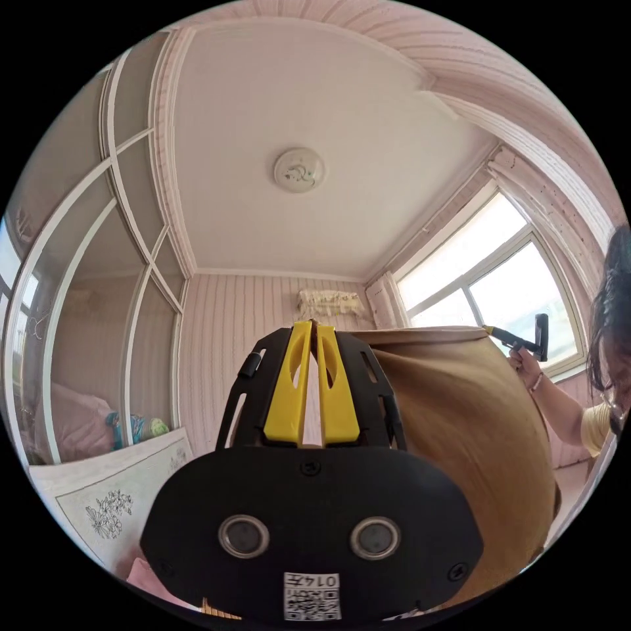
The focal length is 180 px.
The camera sees point (300, 309) at a depth of 2.31 meters.
Point (359, 162) lies at a distance from point (436, 260) of about 1.54 meters.
The depth of point (477, 262) exceeds that of point (359, 162) by 0.34 meters.
